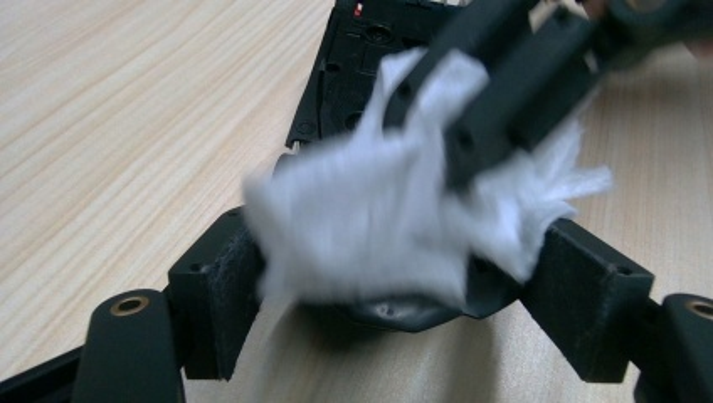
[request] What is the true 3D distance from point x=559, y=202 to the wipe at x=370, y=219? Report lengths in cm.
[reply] 3.8
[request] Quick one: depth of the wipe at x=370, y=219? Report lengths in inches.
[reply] 3.1
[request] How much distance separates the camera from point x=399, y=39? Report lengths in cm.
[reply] 11.9
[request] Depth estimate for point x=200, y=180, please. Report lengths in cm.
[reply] 14.3
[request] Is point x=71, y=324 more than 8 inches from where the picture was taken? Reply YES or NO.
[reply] NO
